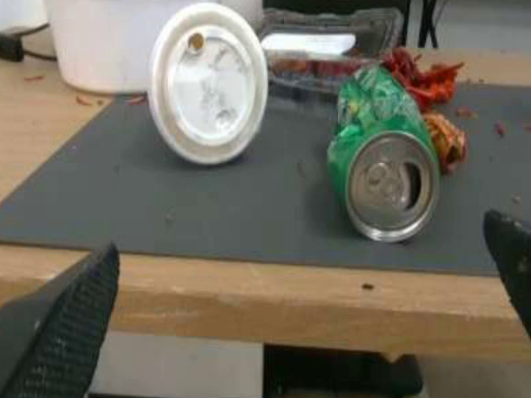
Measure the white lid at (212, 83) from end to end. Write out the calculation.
Actual size: about 8.7 cm
Endpoints: (151, 83), (267, 83)
Apparent size = 267 - 151 = 116 px
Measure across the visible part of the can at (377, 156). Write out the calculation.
Actual size: about 6.0 cm
Endpoints: (330, 176), (429, 135)
Apparent size = sqrt((429 - 330)^2 + (176 - 135)^2) = 107 px
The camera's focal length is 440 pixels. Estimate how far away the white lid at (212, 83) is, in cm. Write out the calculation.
Depth = focal length * actual size / apparent size = 440 * 8.7 / 116 = 33.0 cm
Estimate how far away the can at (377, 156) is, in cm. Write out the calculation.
Depth = focal length * actual size / apparent size = 440 * 6.0 / 107 = 24.7 cm
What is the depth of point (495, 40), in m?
2.656
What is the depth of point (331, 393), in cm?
124.5
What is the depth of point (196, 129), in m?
0.328
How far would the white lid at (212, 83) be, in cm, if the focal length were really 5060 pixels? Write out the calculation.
Depth = focal length * actual size / apparent size = 5060 * 8.7 / 116 = 379.5 cm
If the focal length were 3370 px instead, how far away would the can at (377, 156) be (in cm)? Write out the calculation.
Depth = focal length * actual size / apparent size = 3370 * 6.0 / 107 = 189.0 cm
